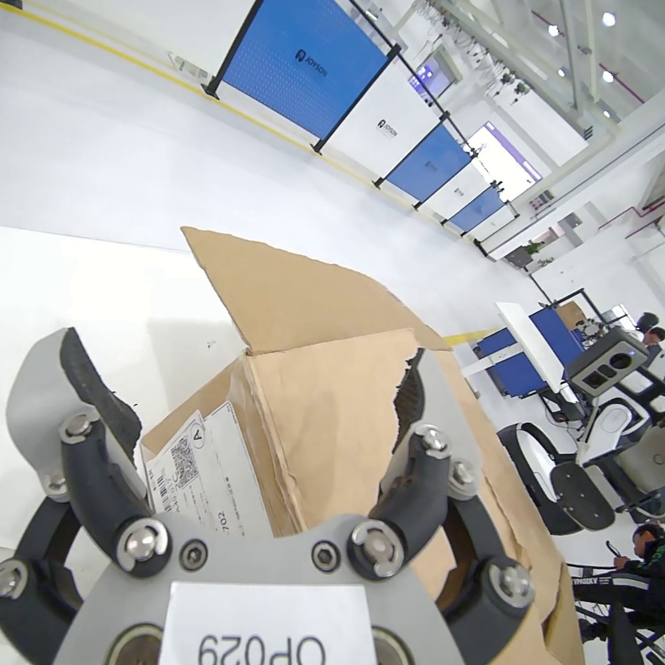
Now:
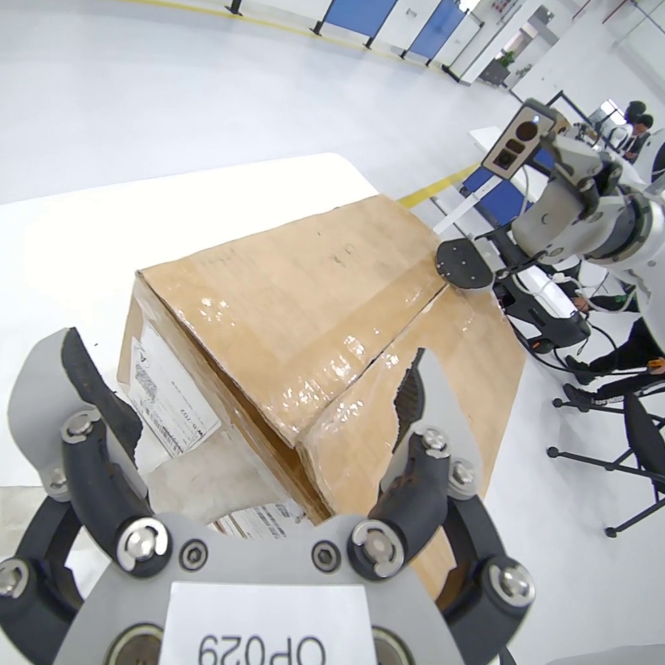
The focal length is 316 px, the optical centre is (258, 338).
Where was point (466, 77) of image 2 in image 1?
[493, 254]
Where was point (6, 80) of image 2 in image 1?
[117, 136]
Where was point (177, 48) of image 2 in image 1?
[263, 162]
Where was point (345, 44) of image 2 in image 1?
[398, 201]
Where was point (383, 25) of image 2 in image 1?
[433, 195]
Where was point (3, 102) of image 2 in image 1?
[108, 151]
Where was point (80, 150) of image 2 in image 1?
[156, 211]
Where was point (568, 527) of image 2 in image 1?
out of view
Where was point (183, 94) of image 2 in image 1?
[256, 197]
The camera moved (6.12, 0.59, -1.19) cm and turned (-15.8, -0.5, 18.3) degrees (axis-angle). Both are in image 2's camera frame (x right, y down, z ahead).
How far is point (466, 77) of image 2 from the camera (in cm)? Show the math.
In image 1: (493, 254)
Lens distortion: too large to triangulate
Estimated depth ≈ 584.8 cm
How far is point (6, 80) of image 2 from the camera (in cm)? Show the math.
In image 1: (117, 136)
Lens distortion: too large to triangulate
Estimated depth ≈ 127.5 cm
